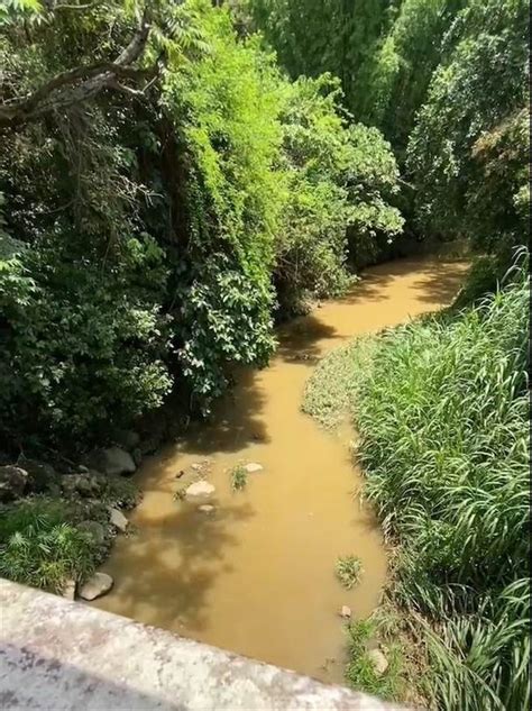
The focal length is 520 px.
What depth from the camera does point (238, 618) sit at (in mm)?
3090

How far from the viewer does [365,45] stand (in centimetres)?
931

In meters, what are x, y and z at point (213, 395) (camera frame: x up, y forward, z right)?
(-0.37, 4.79, -0.48)

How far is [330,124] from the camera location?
6.74 meters

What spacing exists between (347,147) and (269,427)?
453 centimetres

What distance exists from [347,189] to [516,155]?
368 centimetres

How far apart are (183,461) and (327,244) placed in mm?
3649

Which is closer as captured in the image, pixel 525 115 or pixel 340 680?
pixel 340 680

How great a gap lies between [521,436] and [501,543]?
2.19 ft

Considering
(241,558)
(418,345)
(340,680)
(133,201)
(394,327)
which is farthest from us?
(394,327)

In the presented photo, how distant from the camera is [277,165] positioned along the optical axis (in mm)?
5969

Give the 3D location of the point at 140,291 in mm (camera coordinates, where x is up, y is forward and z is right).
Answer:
(528, 4297, -1033)

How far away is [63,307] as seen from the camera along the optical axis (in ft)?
12.5

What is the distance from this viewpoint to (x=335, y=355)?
6504mm

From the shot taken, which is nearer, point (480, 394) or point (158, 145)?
point (480, 394)

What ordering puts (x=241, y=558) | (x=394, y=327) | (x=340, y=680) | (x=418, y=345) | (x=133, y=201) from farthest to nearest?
1. (x=394, y=327)
2. (x=418, y=345)
3. (x=133, y=201)
4. (x=241, y=558)
5. (x=340, y=680)

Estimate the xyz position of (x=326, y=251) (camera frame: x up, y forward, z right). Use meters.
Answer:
(1.38, 6.89, 0.80)

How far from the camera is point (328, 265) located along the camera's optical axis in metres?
6.96

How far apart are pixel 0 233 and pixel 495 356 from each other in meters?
3.43

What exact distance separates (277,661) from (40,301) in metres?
2.76

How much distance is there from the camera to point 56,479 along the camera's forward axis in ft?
12.7

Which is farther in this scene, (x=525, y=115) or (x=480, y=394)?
(x=525, y=115)

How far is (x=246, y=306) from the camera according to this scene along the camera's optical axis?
4660 mm
